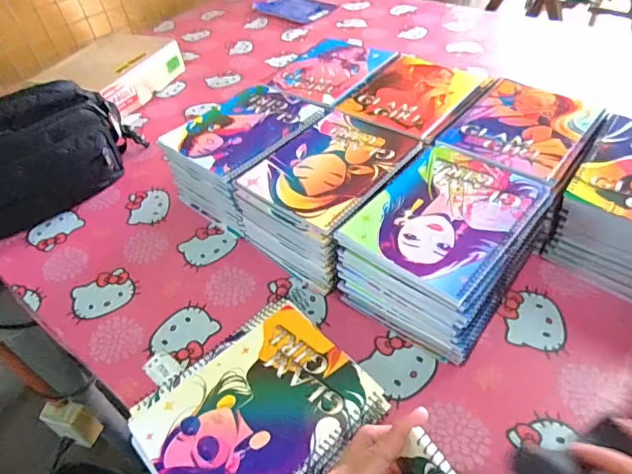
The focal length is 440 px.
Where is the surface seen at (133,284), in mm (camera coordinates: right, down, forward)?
(-250, 65, 608)

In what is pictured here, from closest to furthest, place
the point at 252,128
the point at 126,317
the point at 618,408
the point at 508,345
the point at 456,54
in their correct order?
1. the point at 618,408
2. the point at 508,345
3. the point at 126,317
4. the point at 252,128
5. the point at 456,54

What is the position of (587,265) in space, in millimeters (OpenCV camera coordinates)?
(330, 34, 540)

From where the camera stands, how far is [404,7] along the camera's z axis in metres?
1.227

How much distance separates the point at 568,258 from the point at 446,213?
19.0cm

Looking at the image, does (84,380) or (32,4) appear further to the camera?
(32,4)

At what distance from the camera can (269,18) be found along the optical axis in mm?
1245

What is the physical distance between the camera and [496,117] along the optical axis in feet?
1.989

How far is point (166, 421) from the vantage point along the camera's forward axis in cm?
42.3

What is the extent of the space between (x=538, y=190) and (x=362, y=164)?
0.205m

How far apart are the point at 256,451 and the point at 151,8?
136.5cm

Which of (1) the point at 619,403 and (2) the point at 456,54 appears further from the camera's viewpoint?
(2) the point at 456,54

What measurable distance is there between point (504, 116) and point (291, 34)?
2.400 ft

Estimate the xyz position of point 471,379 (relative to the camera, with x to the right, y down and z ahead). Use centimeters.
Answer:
(16.7, 15.2, 47.6)

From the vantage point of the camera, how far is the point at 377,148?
1.916ft

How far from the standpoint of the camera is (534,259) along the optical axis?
1.882 ft

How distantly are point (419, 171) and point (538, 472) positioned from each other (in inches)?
13.66

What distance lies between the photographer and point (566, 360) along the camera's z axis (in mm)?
480

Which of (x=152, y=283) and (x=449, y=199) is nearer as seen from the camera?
(x=449, y=199)

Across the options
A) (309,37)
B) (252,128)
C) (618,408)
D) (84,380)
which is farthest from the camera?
(309,37)

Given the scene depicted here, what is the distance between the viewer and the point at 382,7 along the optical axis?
1.238 metres

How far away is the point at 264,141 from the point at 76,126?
305 millimetres

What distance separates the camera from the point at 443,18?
3.828ft
